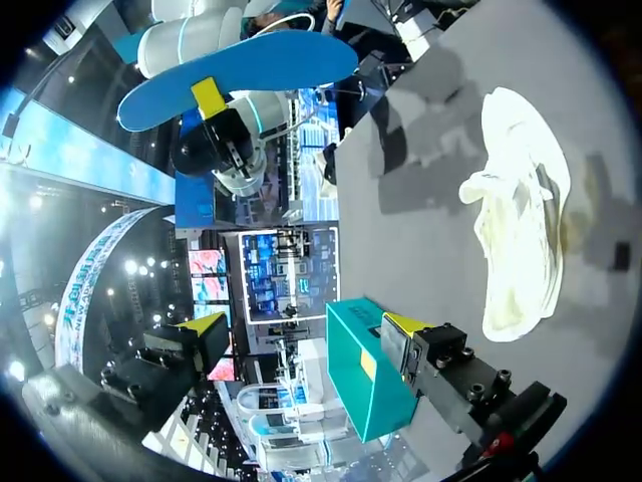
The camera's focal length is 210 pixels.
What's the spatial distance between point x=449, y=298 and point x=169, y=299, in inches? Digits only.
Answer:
265
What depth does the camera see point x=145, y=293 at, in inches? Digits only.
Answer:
161
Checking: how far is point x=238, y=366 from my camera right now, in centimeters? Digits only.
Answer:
553
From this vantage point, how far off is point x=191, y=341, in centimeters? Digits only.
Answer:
6
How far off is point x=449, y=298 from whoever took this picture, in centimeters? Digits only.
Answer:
32
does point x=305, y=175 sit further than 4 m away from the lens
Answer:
nope
